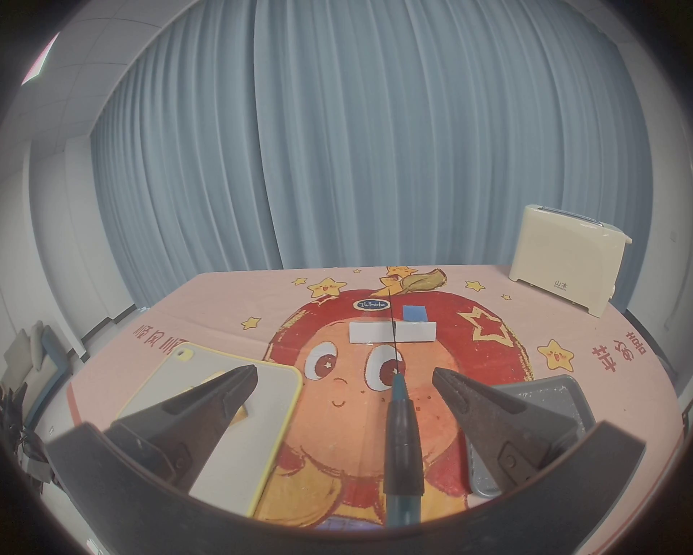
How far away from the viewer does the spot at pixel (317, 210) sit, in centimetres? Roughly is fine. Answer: 88 centimetres
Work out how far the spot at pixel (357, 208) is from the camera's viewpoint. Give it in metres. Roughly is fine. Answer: 0.85 metres
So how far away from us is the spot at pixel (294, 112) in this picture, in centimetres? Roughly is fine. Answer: 67 centimetres
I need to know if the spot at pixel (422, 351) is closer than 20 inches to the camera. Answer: Yes
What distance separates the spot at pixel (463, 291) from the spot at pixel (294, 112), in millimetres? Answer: 975 millimetres
